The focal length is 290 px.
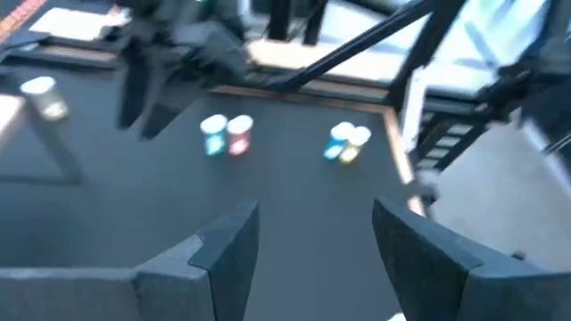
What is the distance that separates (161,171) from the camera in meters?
0.43

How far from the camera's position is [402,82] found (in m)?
0.54

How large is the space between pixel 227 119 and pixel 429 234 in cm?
46.9

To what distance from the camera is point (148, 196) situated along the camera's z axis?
0.40 m

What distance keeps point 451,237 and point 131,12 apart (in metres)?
0.29

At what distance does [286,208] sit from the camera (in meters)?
0.42

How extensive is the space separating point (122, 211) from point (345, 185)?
32.6cm

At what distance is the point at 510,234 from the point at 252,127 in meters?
1.60

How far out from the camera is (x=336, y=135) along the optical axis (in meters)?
0.45

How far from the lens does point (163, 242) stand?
1.206 feet

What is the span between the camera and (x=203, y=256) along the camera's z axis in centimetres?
6.4

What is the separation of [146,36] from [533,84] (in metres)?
0.65

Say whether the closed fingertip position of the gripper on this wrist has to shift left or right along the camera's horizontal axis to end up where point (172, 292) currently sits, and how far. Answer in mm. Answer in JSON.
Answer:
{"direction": "left", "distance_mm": 28}

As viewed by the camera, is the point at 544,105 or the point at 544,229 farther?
the point at 544,105

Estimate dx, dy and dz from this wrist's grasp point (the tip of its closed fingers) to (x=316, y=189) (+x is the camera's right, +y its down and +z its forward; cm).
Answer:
(3.4, 2.2, 34.4)

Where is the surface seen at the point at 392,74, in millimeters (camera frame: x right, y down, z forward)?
(226, -192, 623)

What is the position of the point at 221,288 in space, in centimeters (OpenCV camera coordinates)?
(-1.5, 2.9, 6.7)

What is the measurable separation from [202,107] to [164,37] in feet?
0.94

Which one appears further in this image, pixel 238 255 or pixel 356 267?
pixel 356 267

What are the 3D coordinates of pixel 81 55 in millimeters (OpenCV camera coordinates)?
(-388, -202, 537)

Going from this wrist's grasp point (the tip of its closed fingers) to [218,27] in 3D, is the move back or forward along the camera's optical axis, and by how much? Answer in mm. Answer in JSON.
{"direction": "forward", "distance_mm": 99}

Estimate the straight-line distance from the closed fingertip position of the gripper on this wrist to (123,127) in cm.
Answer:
24.6

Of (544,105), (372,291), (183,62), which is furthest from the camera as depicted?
(544,105)

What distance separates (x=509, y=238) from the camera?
57.29 inches

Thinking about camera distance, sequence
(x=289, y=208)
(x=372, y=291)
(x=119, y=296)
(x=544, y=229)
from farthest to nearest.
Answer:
(x=544, y=229)
(x=289, y=208)
(x=372, y=291)
(x=119, y=296)

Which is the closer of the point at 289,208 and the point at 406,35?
the point at 289,208

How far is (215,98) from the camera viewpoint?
1.763 ft
